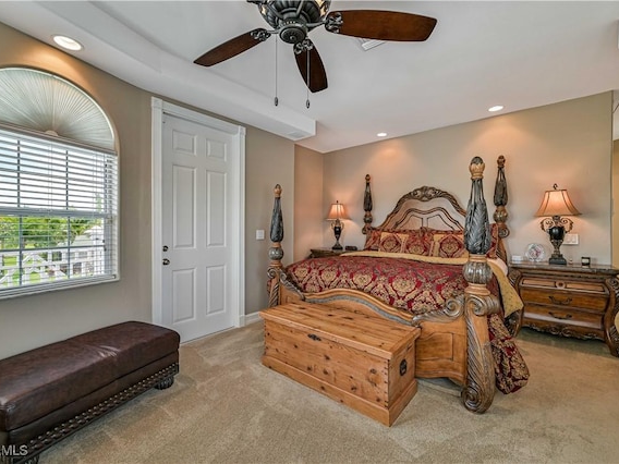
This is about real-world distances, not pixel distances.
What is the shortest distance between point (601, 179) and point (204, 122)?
14.3 ft

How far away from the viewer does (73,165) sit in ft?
7.10

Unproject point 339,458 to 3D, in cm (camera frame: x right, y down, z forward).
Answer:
(16, 121, 156)

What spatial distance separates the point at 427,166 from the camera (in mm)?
4317

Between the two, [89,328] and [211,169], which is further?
[211,169]

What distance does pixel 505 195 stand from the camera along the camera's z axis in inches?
143

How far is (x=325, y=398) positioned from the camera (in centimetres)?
211

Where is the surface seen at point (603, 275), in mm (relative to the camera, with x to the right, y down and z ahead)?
(2792, 411, 2843)

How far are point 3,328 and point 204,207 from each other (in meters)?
1.89

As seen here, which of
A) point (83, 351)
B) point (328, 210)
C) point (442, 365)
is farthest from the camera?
point (328, 210)

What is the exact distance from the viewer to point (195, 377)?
7.76 ft

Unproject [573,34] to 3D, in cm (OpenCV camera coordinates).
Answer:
(196, -147, 222)

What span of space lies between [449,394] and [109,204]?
308 centimetres

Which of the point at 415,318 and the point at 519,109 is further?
the point at 519,109

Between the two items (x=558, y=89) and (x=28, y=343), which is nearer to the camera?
(x=28, y=343)

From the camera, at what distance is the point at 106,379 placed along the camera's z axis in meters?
1.74

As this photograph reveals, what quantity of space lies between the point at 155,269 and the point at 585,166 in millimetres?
4702

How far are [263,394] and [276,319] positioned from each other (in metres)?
0.56

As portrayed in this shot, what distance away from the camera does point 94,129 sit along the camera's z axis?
230 cm

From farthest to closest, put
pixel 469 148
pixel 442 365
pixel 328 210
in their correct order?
pixel 328 210 > pixel 469 148 > pixel 442 365

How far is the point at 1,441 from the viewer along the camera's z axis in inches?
53.5

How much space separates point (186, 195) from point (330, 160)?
301 cm

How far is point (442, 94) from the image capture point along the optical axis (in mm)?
3150
